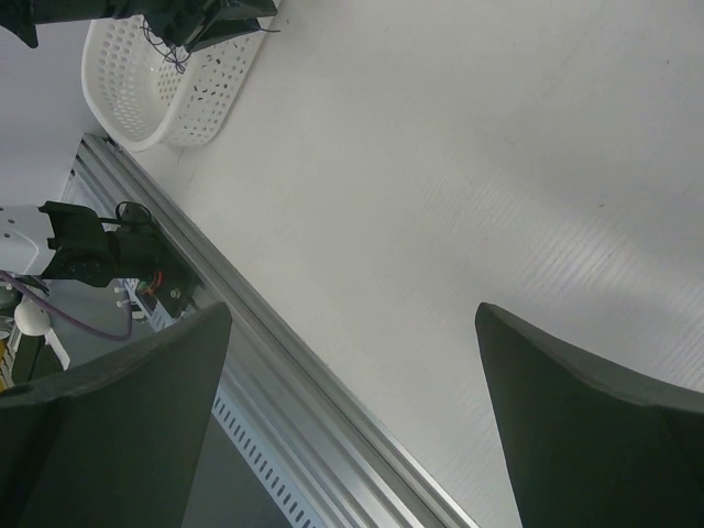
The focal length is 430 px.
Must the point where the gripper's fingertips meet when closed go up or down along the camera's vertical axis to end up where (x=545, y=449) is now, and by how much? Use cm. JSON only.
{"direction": "down", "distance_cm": 2.4}

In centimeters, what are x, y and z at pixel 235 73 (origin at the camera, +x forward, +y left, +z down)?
(48.8, 13.5, -22.5)

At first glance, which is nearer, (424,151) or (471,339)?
(471,339)

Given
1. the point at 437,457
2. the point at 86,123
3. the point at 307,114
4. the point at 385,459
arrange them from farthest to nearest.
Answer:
the point at 86,123 → the point at 307,114 → the point at 385,459 → the point at 437,457

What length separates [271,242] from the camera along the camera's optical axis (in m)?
0.486

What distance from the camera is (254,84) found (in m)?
0.508

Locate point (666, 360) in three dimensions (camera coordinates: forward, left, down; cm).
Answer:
(28.4, -20.9, 6.0)

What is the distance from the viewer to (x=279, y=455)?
0.468m

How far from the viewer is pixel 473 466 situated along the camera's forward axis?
1.158 feet

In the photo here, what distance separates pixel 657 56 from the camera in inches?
11.47

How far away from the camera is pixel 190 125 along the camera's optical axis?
48.8 centimetres

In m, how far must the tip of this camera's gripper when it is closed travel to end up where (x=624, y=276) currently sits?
0.242

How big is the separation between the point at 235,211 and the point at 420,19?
28.9 centimetres

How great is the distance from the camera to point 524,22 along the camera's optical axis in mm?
340

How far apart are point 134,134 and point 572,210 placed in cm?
48.9

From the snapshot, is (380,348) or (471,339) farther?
(380,348)

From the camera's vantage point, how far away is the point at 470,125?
362 millimetres

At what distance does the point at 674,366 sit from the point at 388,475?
0.813 feet

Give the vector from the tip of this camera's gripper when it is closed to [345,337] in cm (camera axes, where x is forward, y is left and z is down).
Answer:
(27.6, 0.6, 4.9)

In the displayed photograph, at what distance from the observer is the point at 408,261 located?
1.280ft

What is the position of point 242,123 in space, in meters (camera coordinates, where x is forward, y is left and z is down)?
(0.517, 0.134, -0.177)

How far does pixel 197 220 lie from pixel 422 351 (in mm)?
348

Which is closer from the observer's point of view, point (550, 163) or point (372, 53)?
point (550, 163)

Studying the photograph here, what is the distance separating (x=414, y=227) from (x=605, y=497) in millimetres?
323

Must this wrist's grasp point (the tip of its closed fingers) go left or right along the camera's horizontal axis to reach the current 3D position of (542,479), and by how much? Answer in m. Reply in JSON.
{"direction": "right", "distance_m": 0.045}

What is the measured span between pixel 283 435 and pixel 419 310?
21.4cm

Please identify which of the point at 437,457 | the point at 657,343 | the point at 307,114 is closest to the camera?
the point at 657,343
